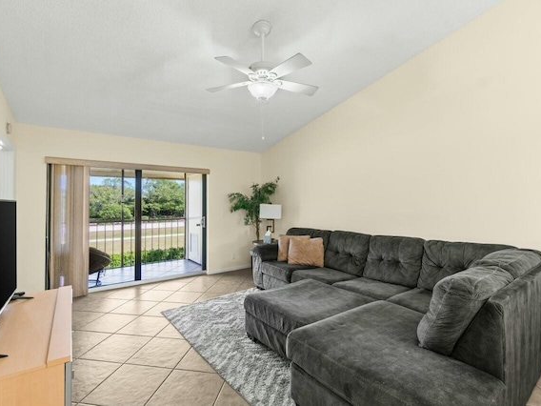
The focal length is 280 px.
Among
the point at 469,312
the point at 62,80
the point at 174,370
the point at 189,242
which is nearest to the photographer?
the point at 469,312

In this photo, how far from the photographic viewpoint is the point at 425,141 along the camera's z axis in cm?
326

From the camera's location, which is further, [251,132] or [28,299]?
[251,132]

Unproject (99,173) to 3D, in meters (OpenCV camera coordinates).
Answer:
(-2.60, -0.44, 4.20)

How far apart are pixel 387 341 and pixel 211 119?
11.5 ft

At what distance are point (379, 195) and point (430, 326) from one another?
7.77ft

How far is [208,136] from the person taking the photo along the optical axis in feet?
15.2

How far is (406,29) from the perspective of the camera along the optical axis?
9.28ft

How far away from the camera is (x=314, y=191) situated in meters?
4.63

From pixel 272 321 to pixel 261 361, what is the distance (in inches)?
13.4

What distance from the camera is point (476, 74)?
2864 mm

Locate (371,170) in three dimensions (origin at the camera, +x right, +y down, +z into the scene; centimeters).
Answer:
(135, -44, 382)

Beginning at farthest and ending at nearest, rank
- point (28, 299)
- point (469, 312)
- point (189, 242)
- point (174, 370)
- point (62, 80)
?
point (189, 242), point (62, 80), point (174, 370), point (28, 299), point (469, 312)

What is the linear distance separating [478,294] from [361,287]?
61.0 inches

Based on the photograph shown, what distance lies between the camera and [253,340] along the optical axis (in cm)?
266

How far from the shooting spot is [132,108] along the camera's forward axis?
11.4ft

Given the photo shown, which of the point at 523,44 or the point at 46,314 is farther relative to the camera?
the point at 523,44

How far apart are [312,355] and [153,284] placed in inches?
139

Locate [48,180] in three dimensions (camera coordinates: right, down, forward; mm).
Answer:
(-2970, -299, 3664)

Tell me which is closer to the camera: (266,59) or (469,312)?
(469,312)

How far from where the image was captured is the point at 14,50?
2.28 meters

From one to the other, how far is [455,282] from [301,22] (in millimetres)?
2350

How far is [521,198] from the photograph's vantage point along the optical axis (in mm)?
2603
